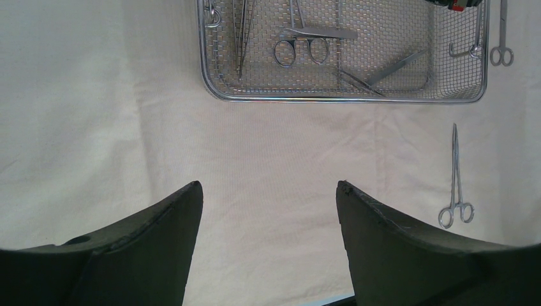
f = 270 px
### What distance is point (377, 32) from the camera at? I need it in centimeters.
36 cm.

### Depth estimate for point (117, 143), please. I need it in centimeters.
27 cm.

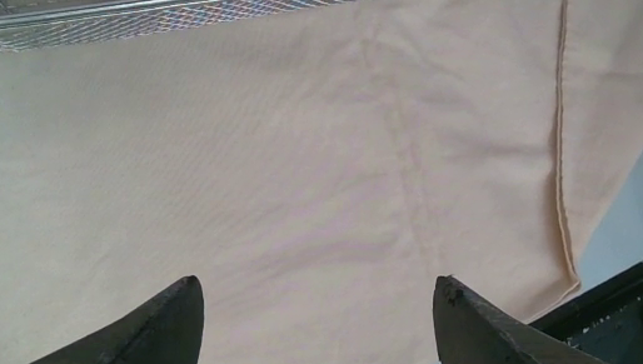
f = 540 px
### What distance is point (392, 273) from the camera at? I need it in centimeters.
37 cm.

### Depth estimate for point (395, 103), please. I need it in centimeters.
38 cm.

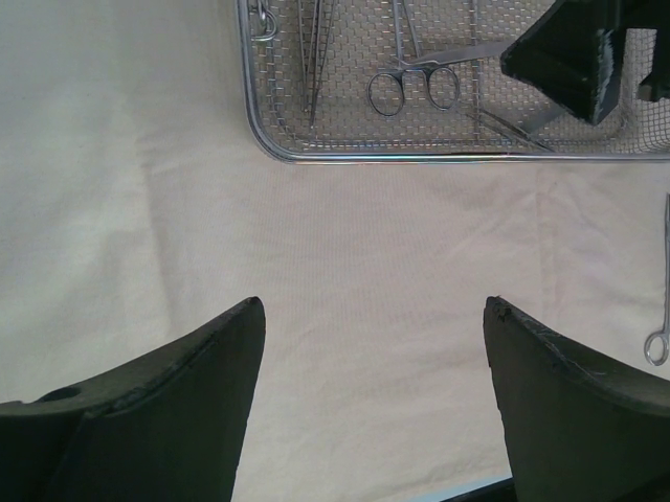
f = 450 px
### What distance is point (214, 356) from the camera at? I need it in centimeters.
11 cm.

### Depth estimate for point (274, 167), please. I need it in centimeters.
30 cm.

